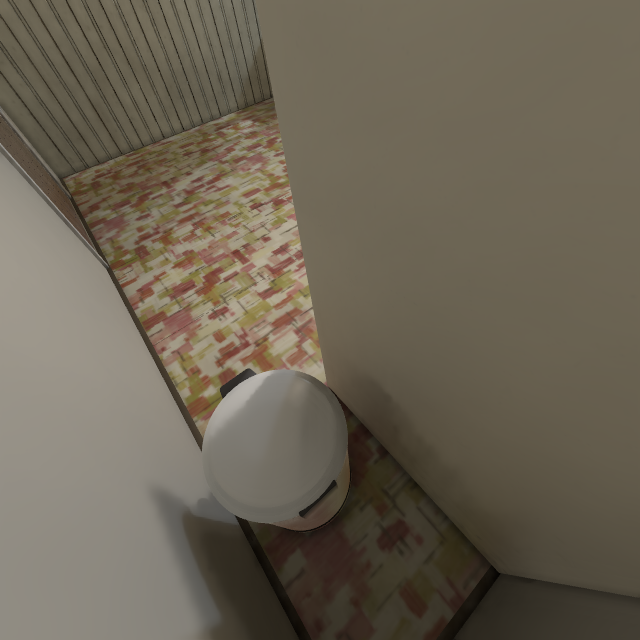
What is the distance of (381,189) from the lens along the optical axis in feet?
0.952

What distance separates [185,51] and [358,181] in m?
2.584

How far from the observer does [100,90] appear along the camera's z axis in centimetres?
190.4

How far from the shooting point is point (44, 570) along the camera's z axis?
232mm

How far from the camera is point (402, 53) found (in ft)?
0.669

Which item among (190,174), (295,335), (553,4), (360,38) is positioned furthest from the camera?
(190,174)

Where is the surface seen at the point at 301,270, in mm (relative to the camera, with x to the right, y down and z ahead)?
(-77, -207, 1268)

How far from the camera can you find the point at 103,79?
74.07 inches

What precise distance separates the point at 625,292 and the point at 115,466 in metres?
0.558

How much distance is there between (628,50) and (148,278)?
149.6 centimetres

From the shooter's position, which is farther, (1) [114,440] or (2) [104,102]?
(2) [104,102]

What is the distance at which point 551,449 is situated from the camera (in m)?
0.305

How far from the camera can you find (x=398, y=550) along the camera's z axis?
0.690 m

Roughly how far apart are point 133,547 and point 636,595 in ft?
1.814

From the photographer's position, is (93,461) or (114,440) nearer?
(93,461)

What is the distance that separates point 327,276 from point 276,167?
159.2cm

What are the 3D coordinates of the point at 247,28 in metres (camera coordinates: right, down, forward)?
(-0.521, -2.095, 2.185)

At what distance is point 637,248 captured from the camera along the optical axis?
0.164 meters

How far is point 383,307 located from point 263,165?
1.765 meters

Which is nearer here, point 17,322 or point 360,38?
point 360,38

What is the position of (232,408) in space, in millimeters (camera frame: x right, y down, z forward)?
(-153, 155, 532)

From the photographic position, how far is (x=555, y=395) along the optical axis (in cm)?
26.3

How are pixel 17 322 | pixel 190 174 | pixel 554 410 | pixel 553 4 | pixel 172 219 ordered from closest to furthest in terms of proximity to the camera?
pixel 553 4 → pixel 554 410 → pixel 17 322 → pixel 172 219 → pixel 190 174
